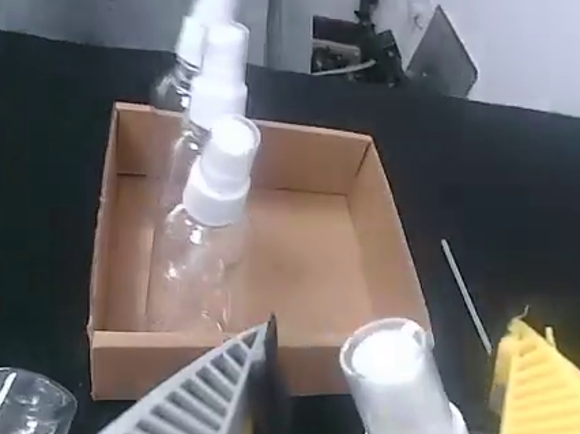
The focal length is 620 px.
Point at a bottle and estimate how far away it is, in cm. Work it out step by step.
Location: (200, 238)
Opposite edges: (164, 218), (246, 230)
Span in the image = √((246 - 164)² + (230 - 218)²) = 83 px
Actual span ≈ 3.8 cm
Distance = focal length · actual span / span in the image = 620 · 3.8 / 83 = 28.4 cm
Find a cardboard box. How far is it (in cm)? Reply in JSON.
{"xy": [328, 265], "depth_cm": 38.3}
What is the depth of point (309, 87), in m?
0.504
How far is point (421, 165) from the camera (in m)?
0.475
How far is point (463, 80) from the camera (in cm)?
128.5
